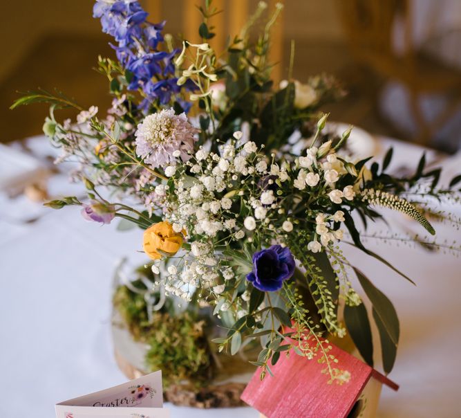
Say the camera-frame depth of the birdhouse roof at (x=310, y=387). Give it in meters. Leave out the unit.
0.672
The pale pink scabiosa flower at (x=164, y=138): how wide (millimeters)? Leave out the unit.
49
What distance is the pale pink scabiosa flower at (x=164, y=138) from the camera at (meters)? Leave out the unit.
0.620
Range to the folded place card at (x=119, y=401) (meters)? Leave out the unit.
0.657
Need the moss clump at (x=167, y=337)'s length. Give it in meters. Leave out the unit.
0.128
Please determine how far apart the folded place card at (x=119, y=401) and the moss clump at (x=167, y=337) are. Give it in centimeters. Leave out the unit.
13.0
